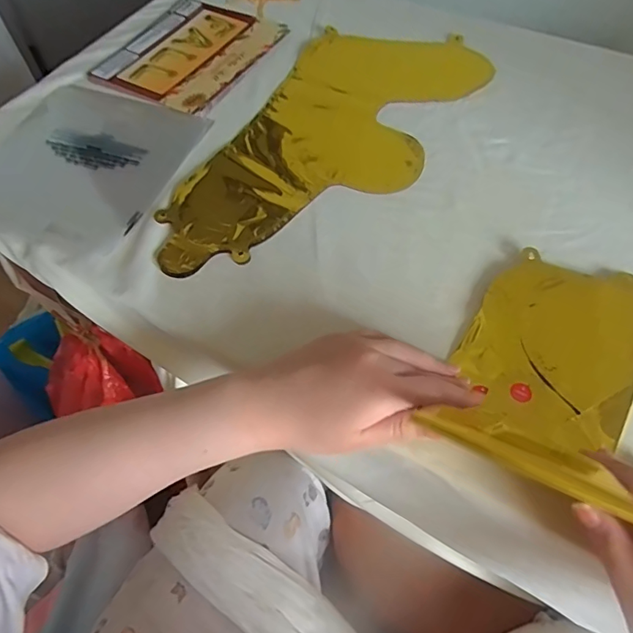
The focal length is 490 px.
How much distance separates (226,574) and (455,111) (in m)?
0.54

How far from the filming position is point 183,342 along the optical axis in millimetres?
417

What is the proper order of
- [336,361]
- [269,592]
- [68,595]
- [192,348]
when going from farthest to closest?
[68,595]
[269,592]
[192,348]
[336,361]

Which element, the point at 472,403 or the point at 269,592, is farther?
the point at 269,592

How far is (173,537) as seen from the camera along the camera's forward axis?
0.50 m

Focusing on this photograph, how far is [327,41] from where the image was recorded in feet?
2.01

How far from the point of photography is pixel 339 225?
459mm

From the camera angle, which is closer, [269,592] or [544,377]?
[544,377]

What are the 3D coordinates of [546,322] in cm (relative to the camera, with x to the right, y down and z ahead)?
(18.4, 0.5, 39.1)

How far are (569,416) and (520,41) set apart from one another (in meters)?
0.50

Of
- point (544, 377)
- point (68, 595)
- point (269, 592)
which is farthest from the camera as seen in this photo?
point (68, 595)

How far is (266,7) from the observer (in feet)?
2.24

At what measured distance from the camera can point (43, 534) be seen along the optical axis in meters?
0.34

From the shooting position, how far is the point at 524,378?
369 millimetres

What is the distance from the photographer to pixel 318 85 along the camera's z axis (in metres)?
0.57

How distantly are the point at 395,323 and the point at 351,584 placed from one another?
0.37 m

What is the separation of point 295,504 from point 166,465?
252mm

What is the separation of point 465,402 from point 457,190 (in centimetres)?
23.6

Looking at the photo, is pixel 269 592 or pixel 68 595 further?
pixel 68 595

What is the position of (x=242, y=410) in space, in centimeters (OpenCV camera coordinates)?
(-4.9, 6.2, 32.2)

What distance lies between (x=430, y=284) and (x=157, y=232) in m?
0.25

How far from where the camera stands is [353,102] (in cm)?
55.6

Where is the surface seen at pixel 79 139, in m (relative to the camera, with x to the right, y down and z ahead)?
(-0.258, -0.191, 0.540)
